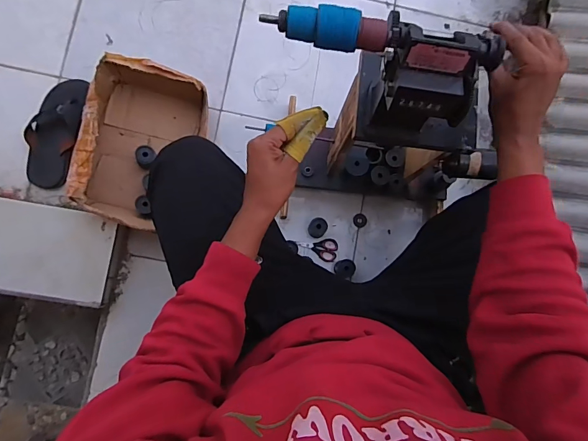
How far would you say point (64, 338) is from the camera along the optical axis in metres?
1.026

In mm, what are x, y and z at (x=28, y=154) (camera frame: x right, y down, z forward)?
(-625, -153, 920)

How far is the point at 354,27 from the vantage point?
42.7cm

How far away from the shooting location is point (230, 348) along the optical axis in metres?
0.482

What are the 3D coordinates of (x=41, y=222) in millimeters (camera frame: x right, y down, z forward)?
(-543, 7, 831)

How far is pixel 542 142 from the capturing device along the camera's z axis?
2.782 ft

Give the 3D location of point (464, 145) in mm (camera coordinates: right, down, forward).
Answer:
(271, -118, 597)

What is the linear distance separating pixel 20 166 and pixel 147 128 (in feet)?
0.997

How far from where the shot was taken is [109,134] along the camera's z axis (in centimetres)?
91.8

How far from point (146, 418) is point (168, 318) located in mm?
157

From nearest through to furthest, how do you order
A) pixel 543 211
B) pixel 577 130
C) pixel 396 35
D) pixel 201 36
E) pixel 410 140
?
1. pixel 396 35
2. pixel 543 211
3. pixel 410 140
4. pixel 577 130
5. pixel 201 36

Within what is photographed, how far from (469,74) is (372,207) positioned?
1.744ft

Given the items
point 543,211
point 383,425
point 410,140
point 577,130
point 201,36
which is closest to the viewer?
point 383,425

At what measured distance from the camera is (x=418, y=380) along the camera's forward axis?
422mm

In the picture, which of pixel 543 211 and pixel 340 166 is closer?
pixel 543 211

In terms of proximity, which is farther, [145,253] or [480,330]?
[145,253]

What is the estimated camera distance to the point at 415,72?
0.455 meters

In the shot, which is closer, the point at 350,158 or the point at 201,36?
the point at 350,158

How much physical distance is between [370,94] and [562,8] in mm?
665

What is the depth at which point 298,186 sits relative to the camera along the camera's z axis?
954 millimetres

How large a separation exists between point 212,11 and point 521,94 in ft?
2.749

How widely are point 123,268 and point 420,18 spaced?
1030 mm

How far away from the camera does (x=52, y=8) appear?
100.3cm
